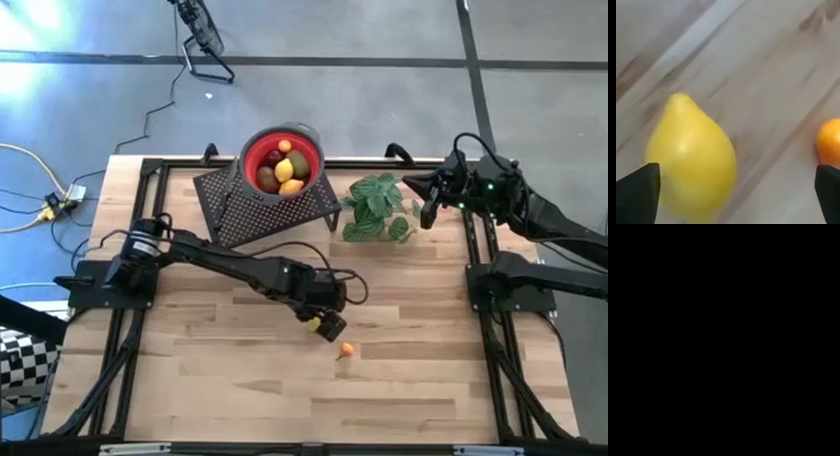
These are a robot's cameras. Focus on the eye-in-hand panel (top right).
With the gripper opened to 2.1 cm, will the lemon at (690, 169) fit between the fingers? No.
